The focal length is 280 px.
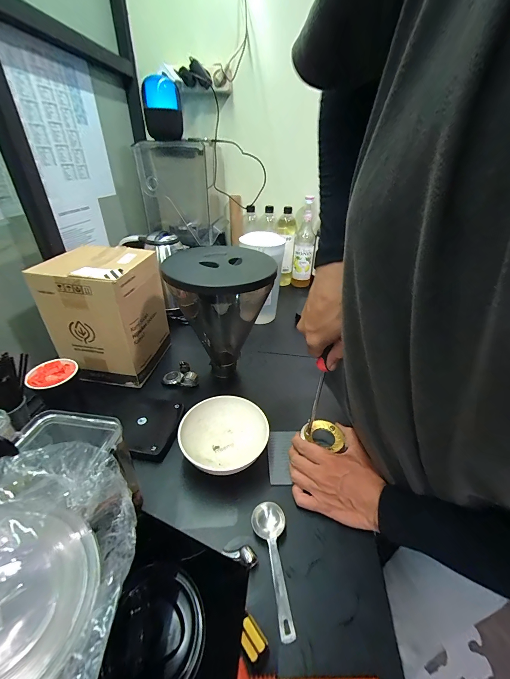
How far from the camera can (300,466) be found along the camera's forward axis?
419 mm

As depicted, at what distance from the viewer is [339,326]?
13.01 inches

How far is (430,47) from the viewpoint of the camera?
0.472ft

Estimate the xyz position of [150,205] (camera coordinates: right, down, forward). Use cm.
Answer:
(-34.6, -44.1, 92.5)

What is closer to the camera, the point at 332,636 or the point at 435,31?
the point at 435,31

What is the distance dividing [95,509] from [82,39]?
0.87 m

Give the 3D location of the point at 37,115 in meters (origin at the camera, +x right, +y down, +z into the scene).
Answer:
(-0.431, -0.446, 0.557)

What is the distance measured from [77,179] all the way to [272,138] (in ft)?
2.04

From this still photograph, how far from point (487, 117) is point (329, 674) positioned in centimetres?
46.0

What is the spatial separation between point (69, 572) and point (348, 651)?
30.5 cm

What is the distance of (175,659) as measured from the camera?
21.4 cm

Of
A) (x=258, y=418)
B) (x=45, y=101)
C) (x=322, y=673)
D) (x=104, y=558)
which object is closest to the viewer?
(x=104, y=558)

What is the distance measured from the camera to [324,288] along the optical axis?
0.33 meters

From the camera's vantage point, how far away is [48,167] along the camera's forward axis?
1.970 feet

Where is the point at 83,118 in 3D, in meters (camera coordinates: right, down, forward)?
(-0.426, -0.549, 0.697)

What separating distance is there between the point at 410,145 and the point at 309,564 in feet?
1.44

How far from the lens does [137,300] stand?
538 mm

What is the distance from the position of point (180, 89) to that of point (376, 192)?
0.95m

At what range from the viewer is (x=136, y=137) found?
956 millimetres

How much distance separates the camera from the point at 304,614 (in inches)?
12.39

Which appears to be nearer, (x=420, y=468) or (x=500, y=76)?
(x=500, y=76)

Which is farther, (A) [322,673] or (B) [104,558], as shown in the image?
(A) [322,673]

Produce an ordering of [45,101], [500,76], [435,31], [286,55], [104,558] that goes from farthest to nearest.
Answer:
[286,55]
[45,101]
[104,558]
[435,31]
[500,76]
